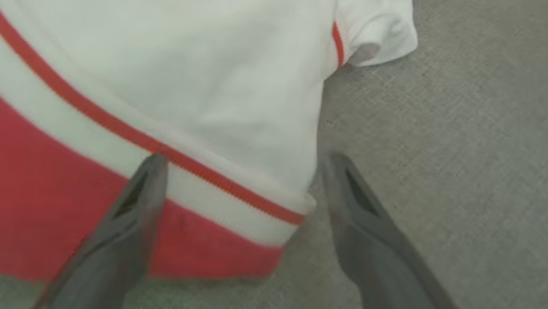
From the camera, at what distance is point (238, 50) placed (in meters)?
0.11

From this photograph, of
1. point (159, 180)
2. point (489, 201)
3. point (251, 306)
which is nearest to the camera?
point (159, 180)

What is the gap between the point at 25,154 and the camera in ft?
0.31

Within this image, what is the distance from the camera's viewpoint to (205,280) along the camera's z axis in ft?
0.38

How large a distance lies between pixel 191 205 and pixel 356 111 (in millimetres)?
86

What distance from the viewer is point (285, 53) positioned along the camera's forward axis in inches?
4.45

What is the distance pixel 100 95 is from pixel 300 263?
78 mm

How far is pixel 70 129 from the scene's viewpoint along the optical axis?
0.10 m

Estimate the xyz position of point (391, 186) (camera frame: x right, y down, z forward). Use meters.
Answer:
(0.042, 0.012, 0.145)

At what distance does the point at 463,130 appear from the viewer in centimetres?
16.5

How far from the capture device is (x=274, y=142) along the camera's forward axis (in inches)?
4.24

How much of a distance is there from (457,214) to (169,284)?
0.10 meters

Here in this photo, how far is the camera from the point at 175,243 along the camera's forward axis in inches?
4.15

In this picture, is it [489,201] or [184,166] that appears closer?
[184,166]

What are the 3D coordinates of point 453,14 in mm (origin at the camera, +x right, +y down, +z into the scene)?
(94, -73, 210)

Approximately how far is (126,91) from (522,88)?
17.6 cm

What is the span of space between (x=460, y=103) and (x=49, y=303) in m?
0.17

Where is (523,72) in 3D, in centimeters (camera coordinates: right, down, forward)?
(11.8, -3.9, 19.2)

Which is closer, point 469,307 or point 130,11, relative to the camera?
point 130,11

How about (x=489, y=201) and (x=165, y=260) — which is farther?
(x=489, y=201)

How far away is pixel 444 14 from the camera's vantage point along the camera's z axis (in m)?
0.21

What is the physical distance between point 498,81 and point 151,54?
160 mm

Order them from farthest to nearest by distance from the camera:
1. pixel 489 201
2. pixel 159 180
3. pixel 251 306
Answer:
1. pixel 489 201
2. pixel 251 306
3. pixel 159 180
